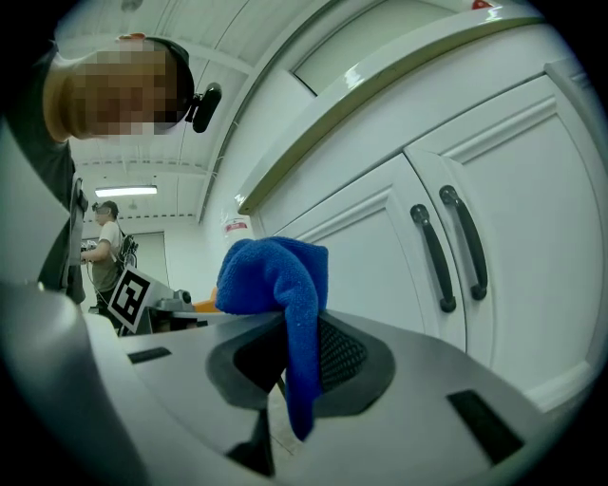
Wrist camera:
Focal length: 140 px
What's the depth of the point at 237,260 in this frame, in millimeters? Tell me briefly. Answer: 97 millimeters or so.
how far past the point at 294,336 is the handles at 435,254, depth-wise
[millimeters] Tell me briefly. Answer: By about 23 millimeters.
How distant is the handles at 435,254 from the point at 206,239, in millimeters? Tell me briefly. Answer: Estimated: 4207 millimeters.
What's the distance from my viewpoint to the point at 280,107, in millimeters? Tell me briefly. Answer: 1073 millimeters or so.
